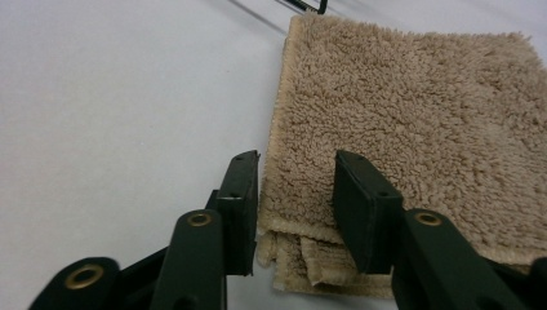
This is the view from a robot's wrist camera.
[INFO] range to point 404,154: 10 cm
[INFO] dist point 499,191 to point 57,101: 20 cm
[INFO] point 377,54 observed depth: 13 cm
[INFO] depth at point 183,75: 16 cm
[INFO] Euclidean point 404,154–point 62,120: 16 cm
